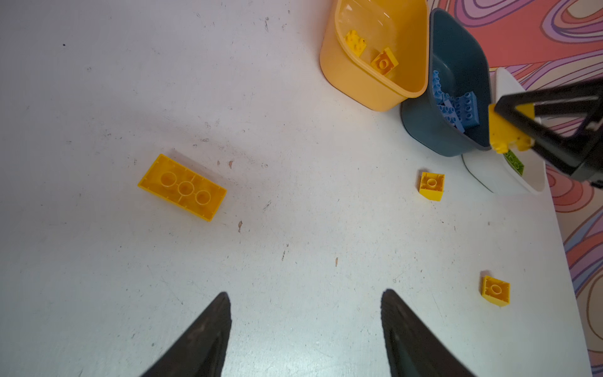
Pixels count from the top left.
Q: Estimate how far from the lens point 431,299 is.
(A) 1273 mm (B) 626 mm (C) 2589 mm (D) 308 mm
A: D
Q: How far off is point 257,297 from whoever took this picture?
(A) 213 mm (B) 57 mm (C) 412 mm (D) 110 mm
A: A
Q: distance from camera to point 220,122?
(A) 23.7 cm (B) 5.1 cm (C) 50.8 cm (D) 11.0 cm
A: A
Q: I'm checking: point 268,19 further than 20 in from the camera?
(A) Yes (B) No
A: B
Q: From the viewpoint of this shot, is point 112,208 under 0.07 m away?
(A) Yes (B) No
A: B
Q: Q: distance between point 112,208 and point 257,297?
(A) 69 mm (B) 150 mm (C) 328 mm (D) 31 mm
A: B
